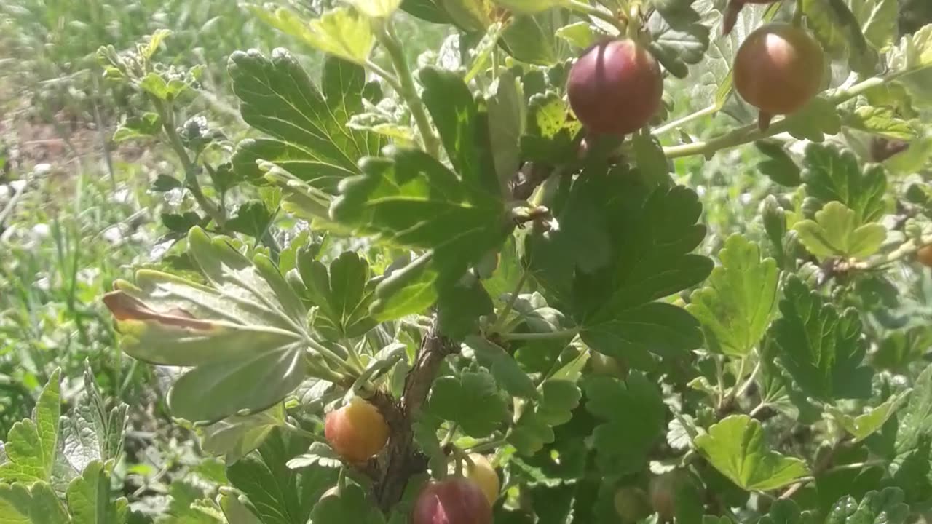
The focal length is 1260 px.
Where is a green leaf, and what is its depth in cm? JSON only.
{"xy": [431, 202], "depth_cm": 22.6}
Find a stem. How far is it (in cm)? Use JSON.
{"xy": [774, 128], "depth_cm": 25.0}
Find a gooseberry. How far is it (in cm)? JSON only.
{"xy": [778, 70], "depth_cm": 22.9}
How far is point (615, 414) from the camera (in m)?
0.303
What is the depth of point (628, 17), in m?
0.234
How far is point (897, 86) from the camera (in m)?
0.255
